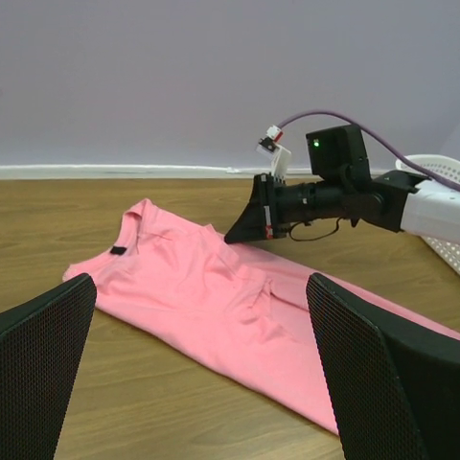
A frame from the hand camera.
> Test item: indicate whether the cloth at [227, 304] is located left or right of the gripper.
Should be right.
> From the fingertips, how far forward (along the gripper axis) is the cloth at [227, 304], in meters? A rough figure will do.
Approx. 0.18 meters.
